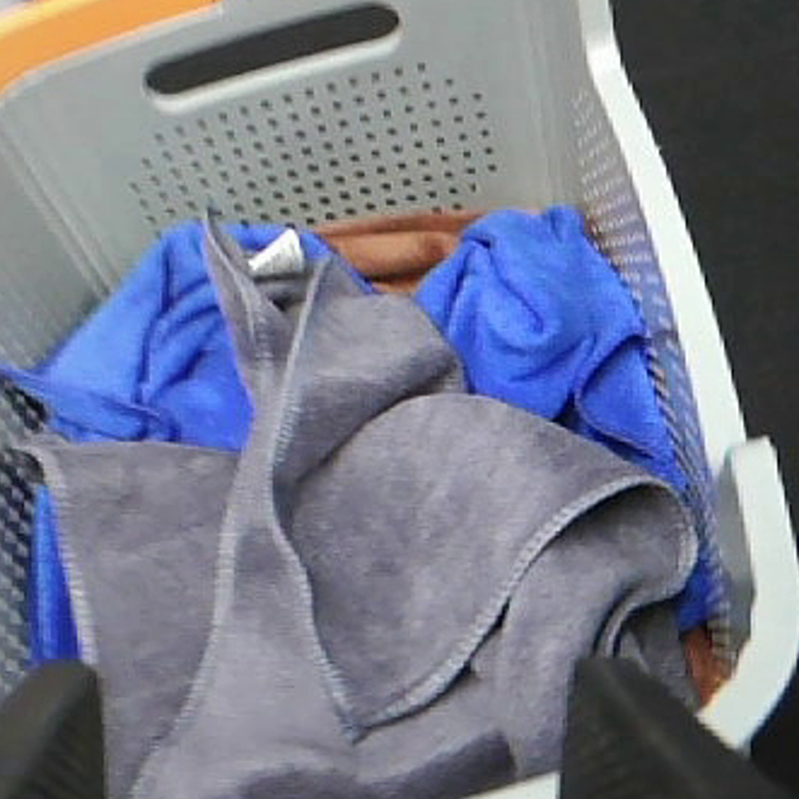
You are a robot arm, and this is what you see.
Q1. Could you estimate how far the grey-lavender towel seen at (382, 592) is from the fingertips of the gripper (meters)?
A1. About 0.266 meters

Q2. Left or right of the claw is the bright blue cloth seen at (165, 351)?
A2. Left

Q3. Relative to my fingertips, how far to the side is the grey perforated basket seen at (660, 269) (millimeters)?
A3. Right 104 millimeters

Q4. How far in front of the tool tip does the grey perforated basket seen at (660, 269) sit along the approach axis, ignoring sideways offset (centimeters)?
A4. About 25.4 centimeters

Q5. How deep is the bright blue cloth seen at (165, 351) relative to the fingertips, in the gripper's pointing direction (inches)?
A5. About 15.1 inches

